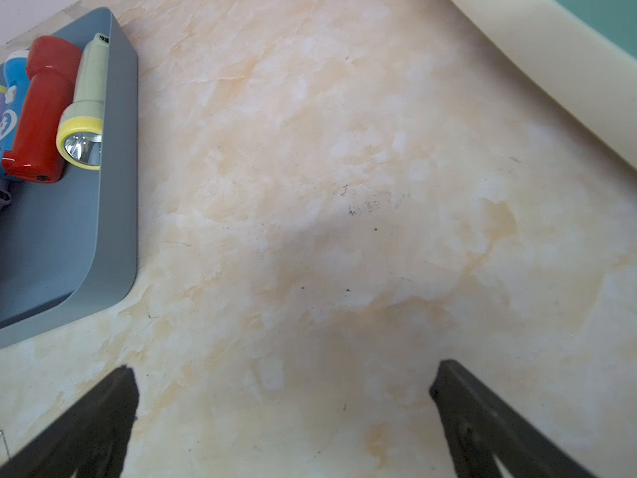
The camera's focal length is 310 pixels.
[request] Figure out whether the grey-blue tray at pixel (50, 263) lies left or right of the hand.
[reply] left
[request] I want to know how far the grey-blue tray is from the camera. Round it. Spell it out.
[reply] twenty-five centimetres
